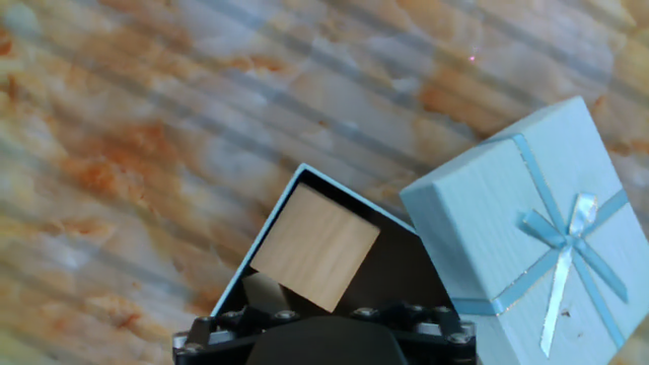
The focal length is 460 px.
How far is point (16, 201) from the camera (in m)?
0.33
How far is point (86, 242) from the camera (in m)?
0.33
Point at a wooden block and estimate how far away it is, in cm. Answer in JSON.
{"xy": [314, 248], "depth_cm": 27.6}
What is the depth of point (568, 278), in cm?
27.2
